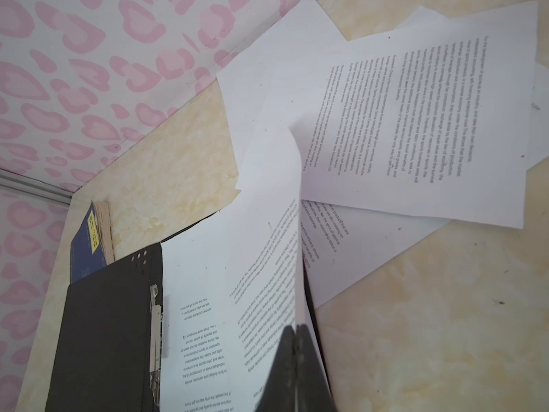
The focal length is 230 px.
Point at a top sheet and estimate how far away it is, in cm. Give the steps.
Position in the image: (405, 109)
Edges: (269, 95), (530, 115)
Apparent span = √((530 − 269)² + (115 − 95)²) = 262 px
True span ≈ 29.3 cm
Distance from the camera = focal length × true span / apparent span = 230 × 29.3 / 262 = 25.7 cm
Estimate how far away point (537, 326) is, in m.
0.150
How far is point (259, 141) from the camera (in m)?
0.330
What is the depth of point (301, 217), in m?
0.260
